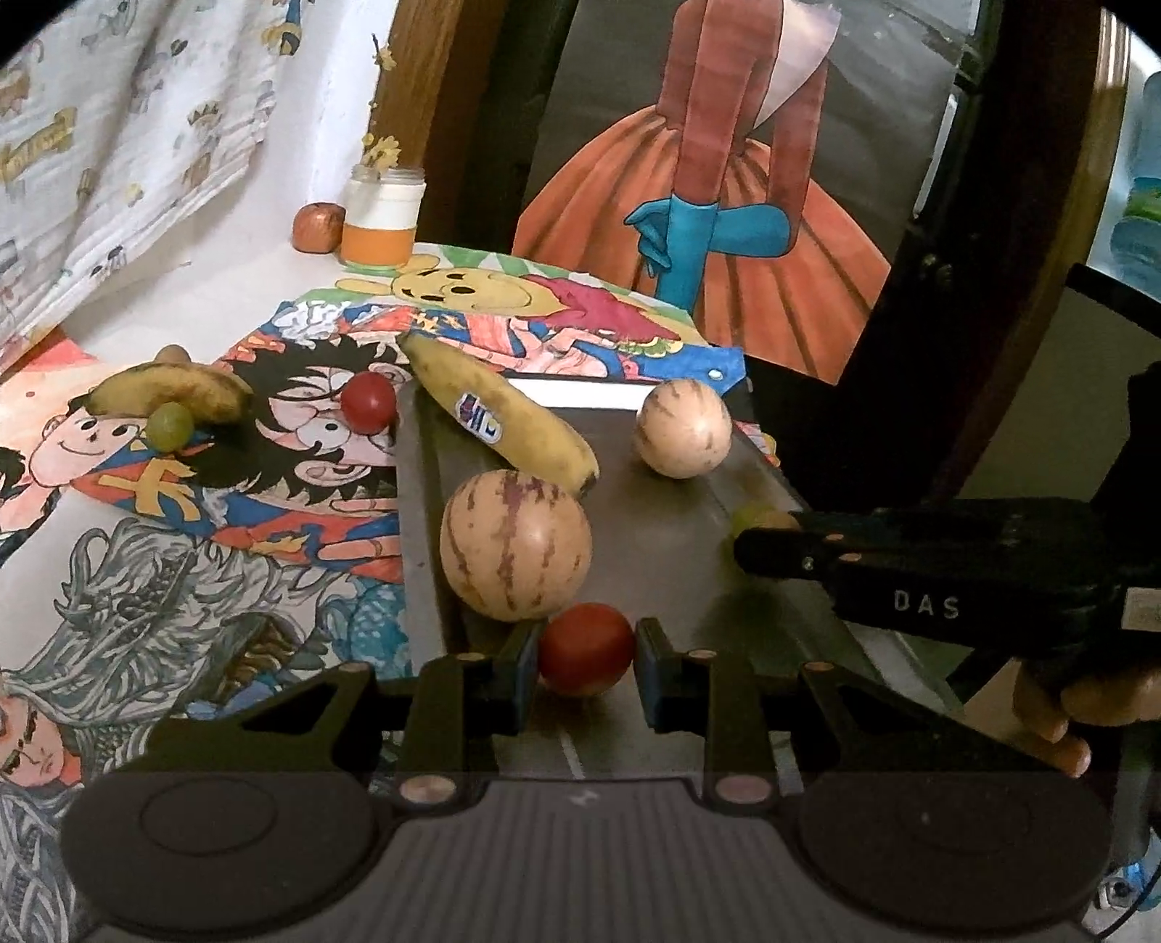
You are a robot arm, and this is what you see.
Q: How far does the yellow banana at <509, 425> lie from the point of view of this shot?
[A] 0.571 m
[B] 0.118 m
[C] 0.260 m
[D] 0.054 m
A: C
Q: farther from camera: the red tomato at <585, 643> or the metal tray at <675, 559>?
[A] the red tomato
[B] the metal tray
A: B
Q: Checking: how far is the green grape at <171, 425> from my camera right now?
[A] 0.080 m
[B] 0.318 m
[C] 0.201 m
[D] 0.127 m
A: C
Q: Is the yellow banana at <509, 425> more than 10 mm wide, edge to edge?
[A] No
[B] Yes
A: B
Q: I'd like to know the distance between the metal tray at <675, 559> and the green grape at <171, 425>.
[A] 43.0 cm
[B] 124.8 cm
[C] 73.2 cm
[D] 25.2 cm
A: D
